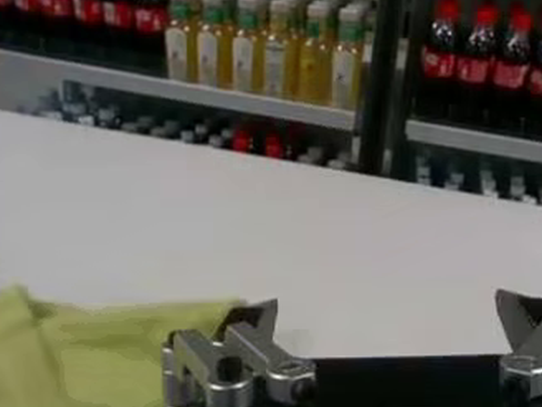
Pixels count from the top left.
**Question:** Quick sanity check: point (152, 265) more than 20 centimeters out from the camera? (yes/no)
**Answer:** yes

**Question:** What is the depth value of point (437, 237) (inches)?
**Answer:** 20.0 inches, roughly.

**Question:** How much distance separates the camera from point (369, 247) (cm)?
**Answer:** Roughly 48.8 centimeters.

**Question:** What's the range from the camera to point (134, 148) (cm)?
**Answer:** It's 66.0 centimeters away.

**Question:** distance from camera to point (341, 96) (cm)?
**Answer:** The depth is 111.5 centimeters.

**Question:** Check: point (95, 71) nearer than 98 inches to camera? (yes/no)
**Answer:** yes

